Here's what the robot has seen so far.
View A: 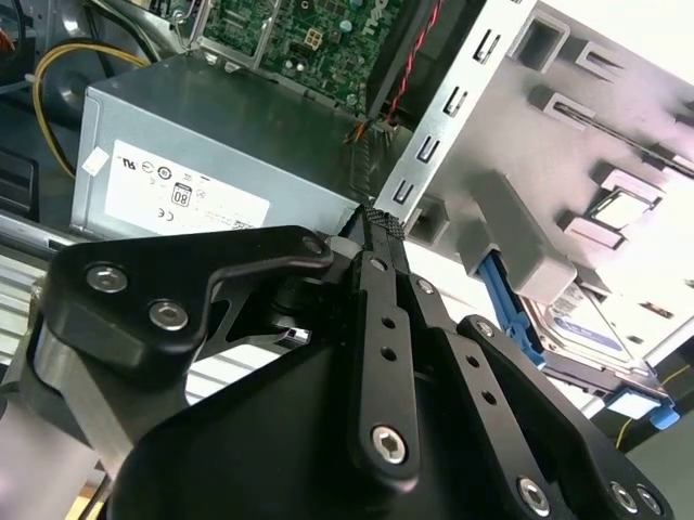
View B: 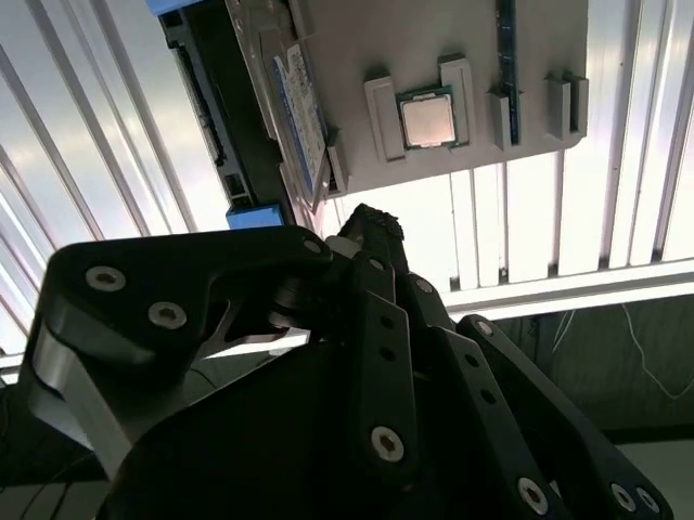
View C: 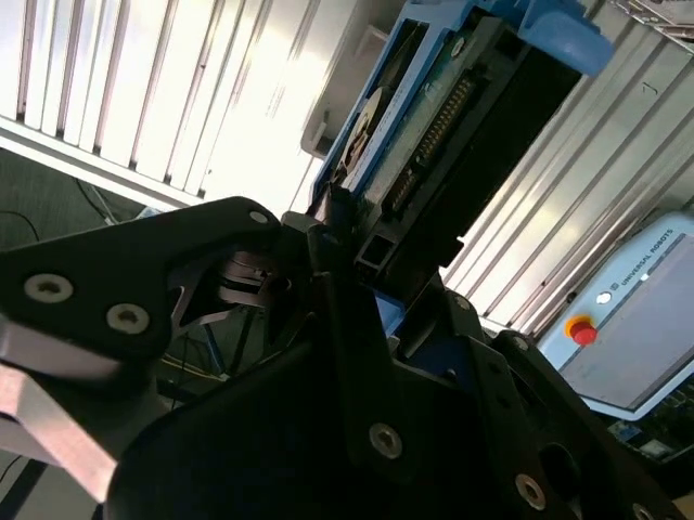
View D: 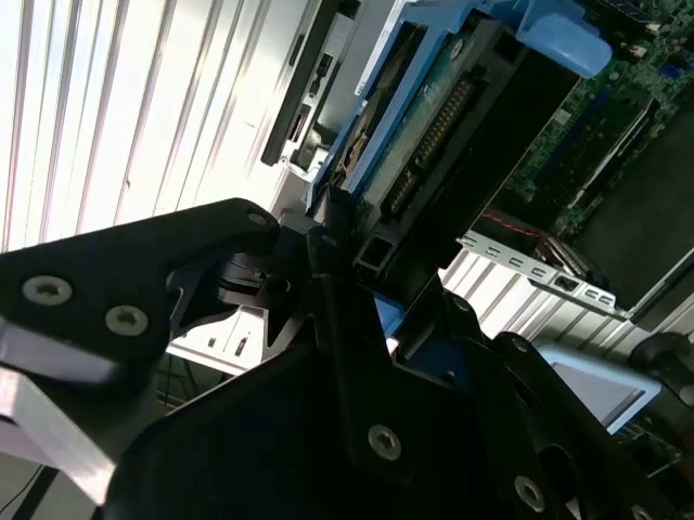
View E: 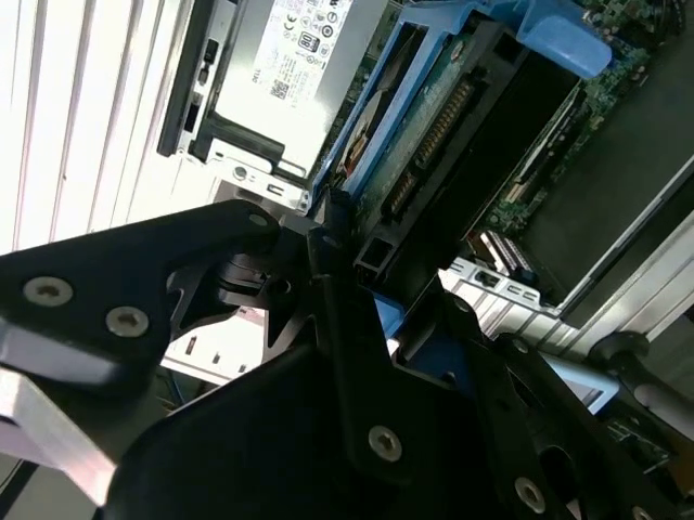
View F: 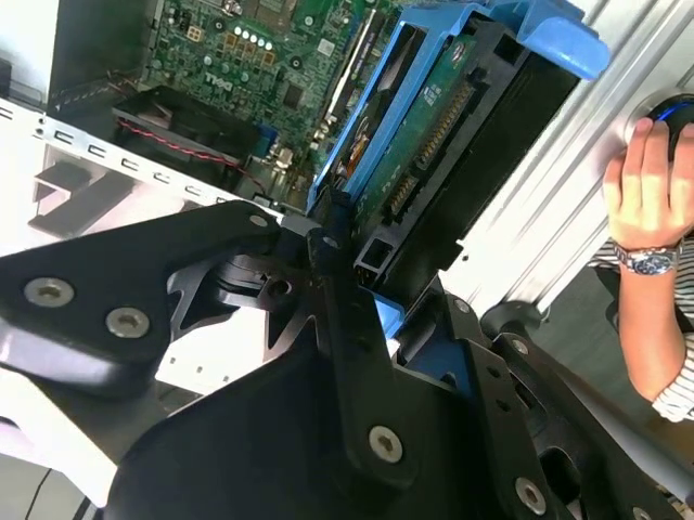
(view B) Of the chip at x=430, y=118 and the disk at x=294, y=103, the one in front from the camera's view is the disk.
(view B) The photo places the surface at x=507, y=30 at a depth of 24.4 cm.
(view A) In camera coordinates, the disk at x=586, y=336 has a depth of 29.9 cm.
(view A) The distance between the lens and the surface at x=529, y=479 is 6.7 cm.
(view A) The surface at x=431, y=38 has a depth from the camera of 17.0 cm.
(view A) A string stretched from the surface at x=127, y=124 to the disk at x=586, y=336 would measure 31.1 cm.
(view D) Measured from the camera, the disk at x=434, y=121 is 10.9 cm away.
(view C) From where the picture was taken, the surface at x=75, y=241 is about 7.6 cm away.
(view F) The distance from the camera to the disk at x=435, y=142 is 10.9 cm.
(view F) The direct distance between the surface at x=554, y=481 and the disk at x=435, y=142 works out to 8.3 cm.
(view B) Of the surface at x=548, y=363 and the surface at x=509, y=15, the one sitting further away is the surface at x=548, y=363.
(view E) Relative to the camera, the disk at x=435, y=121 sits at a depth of 10.9 cm.
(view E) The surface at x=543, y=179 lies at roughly 45.4 cm from the camera.
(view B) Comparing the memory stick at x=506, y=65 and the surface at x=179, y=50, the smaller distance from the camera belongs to the surface at x=179, y=50.
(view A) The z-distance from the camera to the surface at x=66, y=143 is 33.9 cm.
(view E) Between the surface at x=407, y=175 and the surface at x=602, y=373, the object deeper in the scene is the surface at x=602, y=373.
